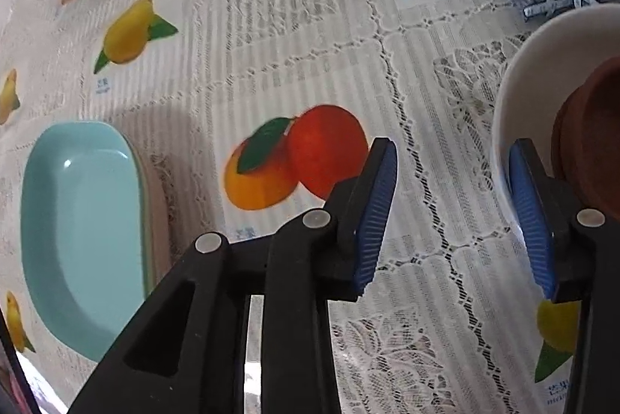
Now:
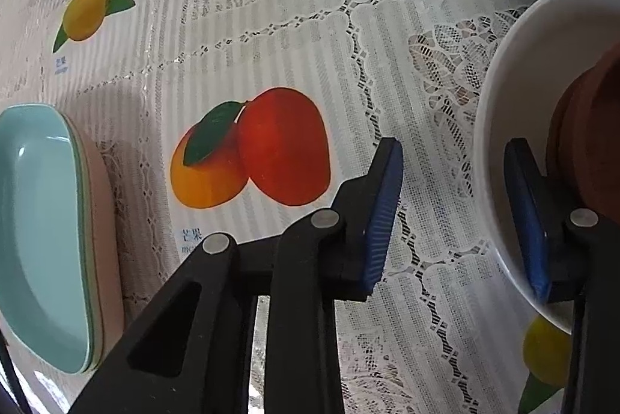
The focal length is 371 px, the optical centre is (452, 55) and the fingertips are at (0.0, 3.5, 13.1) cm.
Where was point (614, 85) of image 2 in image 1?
[602, 97]
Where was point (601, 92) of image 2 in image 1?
[590, 103]
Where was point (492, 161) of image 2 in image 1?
[504, 163]
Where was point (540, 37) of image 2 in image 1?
[541, 58]
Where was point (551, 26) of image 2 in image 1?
[549, 49]
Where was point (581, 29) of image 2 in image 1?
[575, 51]
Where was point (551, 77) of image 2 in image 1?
[553, 90]
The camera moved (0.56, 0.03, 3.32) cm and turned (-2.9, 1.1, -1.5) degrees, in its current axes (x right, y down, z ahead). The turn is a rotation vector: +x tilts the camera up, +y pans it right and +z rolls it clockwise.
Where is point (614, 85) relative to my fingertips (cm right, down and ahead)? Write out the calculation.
In image 1: (602, 97)
Lens distortion: small
With the camera's turn undone = (602, 97) rotated by (2.9, -1.1, 1.5) degrees = (592, 82)
Shift in x = 592 - 614 = -22 px
Pixels from centre = 592 - 452 = 140 px
Depth = (focal length · move right - pixels from centre · move ahead) / shift = (371 · 0.56 - 140 · 3.32) / (-22) = (207.76 - 464.8) / (-22) = -257.04 / (-22) = 11.7 cm
Right of the camera ≈ 5.5 cm
Down from the camera ≈ 1.0 cm
From the fingertips = (right, down, depth) - fingertips = (5.5, 1.0, 11.7) - (0.0, 3.5, 13.1) = (5.5, -2.5, -1.4) cm
Is that point where the fingertips would close? no
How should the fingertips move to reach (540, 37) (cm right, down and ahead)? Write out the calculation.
In image 1: (541, 58)
Lens distortion: small
With the camera's turn undone = (541, 58) rotated by (2.9, -1.1, 1.5) degrees = (534, 41)
Shift in x = 534 - 540 = -6 px, too small to triangulate
Estimated depth ≈ 11.3 cm
Right of the camera = (x - centre x) · depth / focal length = (540 - 452) · 11.3 / 371 = 2.7 cm
Down from the camera = (y - centre y) · depth / focal length = (37 - 55) · 11.3 / 371 = -0.5 cm
From the fingertips = (right, down, depth) - fingertips = (2.7, -0.5, 11.3) - (0.0, 3.5, 13.1) = (2.7, -4.0, -1.8) cm
Is that point where the fingertips would close? no
